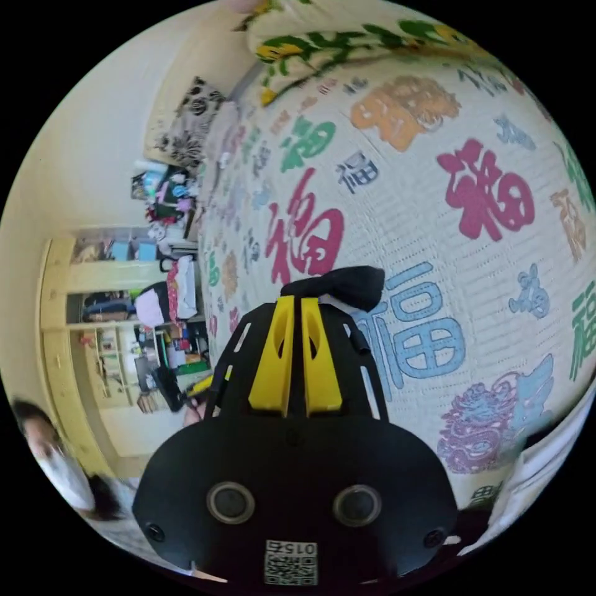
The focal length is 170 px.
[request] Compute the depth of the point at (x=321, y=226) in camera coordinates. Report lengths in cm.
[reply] 31.7cm.
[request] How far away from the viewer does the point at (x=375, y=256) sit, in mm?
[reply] 248mm.
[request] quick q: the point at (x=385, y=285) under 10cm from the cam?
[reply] No.
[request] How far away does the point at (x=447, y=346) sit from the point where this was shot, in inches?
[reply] 7.0in.
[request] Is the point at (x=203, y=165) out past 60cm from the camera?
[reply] Yes.
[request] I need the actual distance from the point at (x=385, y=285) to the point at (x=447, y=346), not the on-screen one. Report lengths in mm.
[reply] 124mm.
